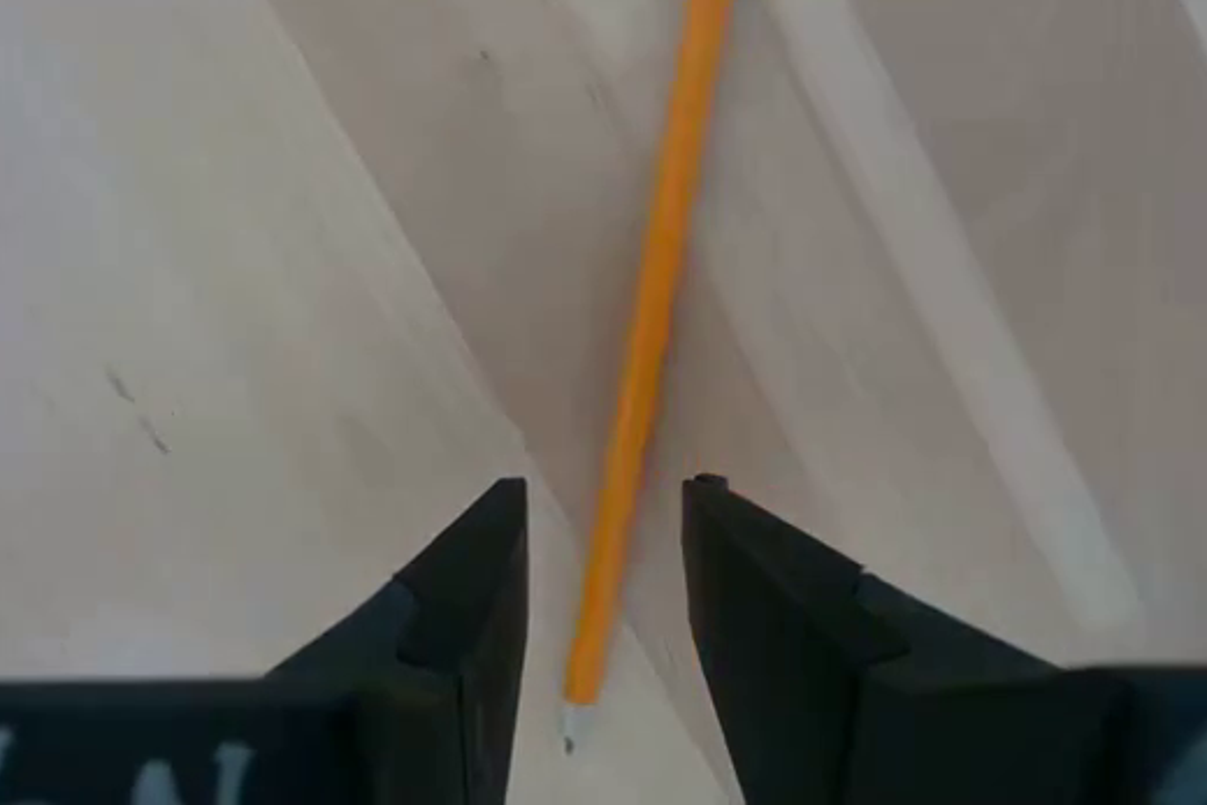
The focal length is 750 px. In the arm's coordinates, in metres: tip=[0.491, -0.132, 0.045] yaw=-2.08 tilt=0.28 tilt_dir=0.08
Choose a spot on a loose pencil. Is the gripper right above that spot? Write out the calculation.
Loose pencil: at (648, 344)
Spot straight below the gripper: (634, 447)
Gap right in the image ≈ 0.002 m
Gap up in the image ≈ 0.022 m
Image right, in the arm's axes = (cos(yaw), sin(yaw)) = (cos(-2.08), sin(-2.08)) = (-0.487, -0.873)
Image up, in the arm's axes = (-sin(yaw), cos(yaw)) = (0.873, -0.487)
Move = gap right * image right + gap up * image up = 0.002 * (-0.487, -0.873) + 0.022 * (0.873, -0.487) = (0.018, -0.012) m
Goal = tip + move = (0.491, -0.132) + (0.018, -0.012) = (0.509, -0.144) m
Distance to move = sqrt(0.018^2 + (-0.012)^2) = 0.022 m
Lined up (within 0.02 m)? 0.022 >= 0.02, so no
